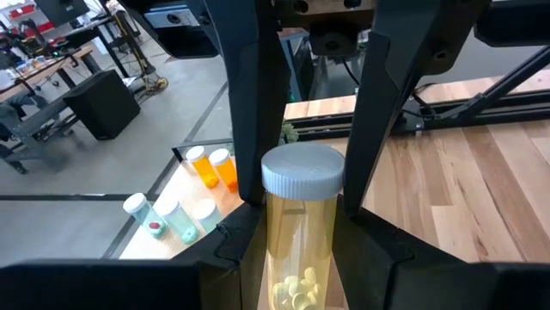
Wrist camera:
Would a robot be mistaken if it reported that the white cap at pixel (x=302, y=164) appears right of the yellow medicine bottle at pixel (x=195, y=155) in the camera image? no
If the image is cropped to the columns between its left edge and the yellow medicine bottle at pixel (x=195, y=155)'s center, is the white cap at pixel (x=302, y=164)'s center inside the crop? no
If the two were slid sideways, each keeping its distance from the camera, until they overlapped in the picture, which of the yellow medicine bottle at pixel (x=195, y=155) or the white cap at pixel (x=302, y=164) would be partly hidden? the yellow medicine bottle
